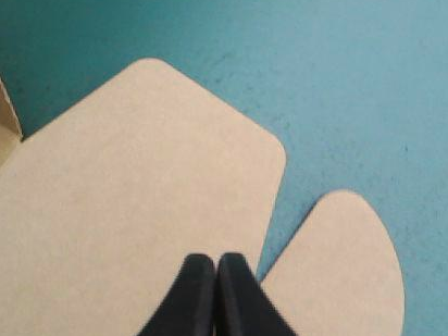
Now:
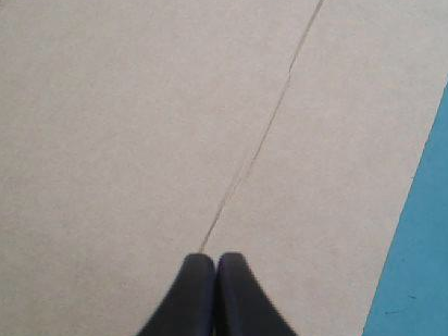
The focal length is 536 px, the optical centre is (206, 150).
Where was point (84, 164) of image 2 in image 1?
out of view
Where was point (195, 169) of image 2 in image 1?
out of view
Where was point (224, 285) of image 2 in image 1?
on the gripper
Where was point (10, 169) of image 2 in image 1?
out of view
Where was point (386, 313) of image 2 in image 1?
out of view
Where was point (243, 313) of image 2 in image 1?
on the gripper
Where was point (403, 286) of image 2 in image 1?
out of view
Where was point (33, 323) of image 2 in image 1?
out of view
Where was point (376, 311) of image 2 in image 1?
out of view
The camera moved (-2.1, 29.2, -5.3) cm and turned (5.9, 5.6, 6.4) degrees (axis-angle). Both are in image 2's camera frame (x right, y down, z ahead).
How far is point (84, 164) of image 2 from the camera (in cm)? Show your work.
Same point in image 1: out of view, so can't triangulate
Depth ≈ 31.9 cm
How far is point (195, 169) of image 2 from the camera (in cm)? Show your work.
Same point in image 1: out of view, so can't triangulate
Depth ≈ 32.8 cm
